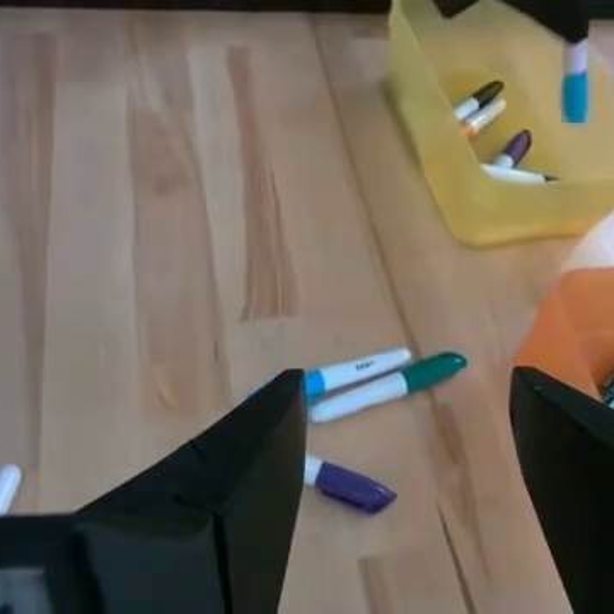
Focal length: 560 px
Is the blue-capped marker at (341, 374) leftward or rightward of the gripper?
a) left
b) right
a

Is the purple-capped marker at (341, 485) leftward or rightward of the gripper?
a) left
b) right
a

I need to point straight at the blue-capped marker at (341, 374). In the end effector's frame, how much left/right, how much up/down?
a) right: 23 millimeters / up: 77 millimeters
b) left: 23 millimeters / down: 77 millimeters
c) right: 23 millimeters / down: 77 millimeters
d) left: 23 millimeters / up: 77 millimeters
b

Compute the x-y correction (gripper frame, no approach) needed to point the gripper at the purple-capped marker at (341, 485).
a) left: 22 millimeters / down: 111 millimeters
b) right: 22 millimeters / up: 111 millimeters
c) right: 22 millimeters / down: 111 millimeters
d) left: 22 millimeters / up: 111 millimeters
a

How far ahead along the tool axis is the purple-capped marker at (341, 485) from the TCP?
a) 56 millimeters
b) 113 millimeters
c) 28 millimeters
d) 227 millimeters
b

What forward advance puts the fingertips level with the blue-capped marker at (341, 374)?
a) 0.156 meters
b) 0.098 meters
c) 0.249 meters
a

